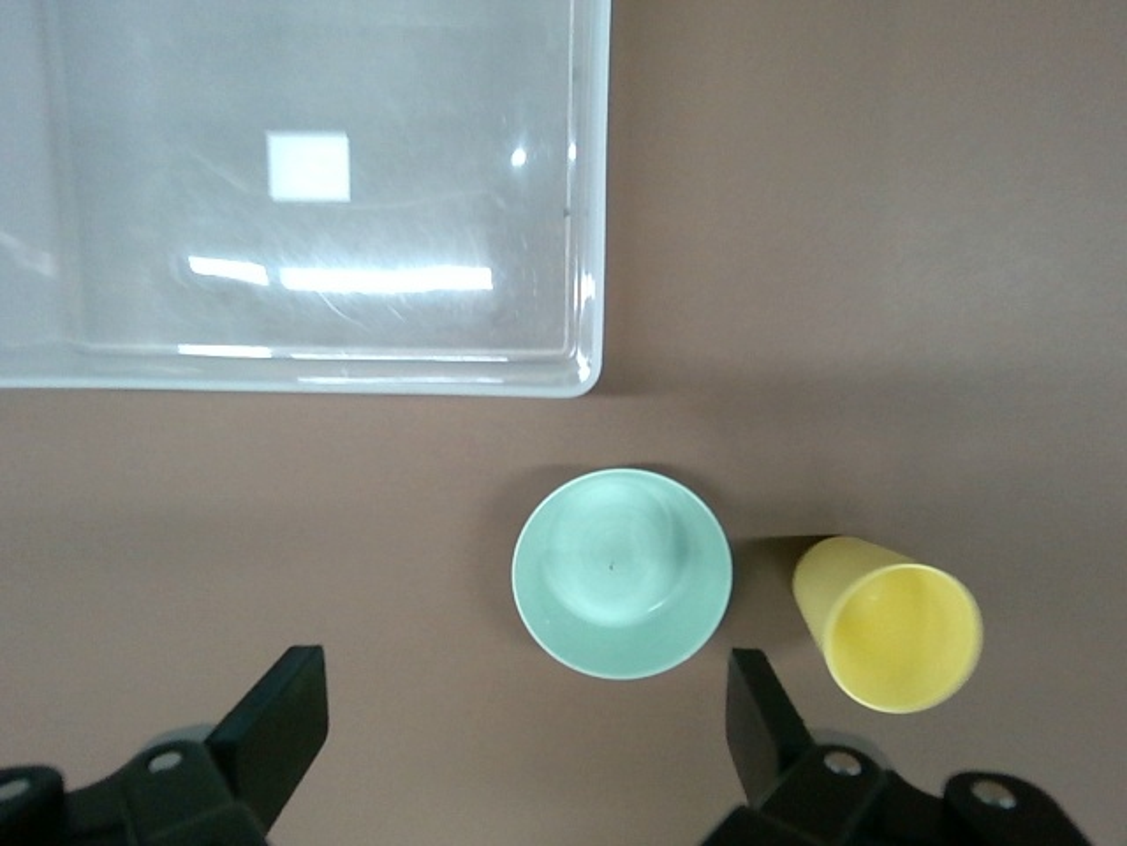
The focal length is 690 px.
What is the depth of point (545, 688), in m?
0.425
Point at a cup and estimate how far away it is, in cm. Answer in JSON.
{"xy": [893, 621], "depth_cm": 38.9}
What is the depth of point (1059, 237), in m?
0.387
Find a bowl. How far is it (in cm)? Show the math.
Pixel: (624, 556)
Endpoints: (513, 574), (731, 574)
Size in pixels = 731 - 513 = 218 px
Physical size ≈ 12.1 cm
Depth = focal length * physical size / size in pixels = 690 * 12.1 / 218 = 38.3 cm
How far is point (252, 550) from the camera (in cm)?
41.3
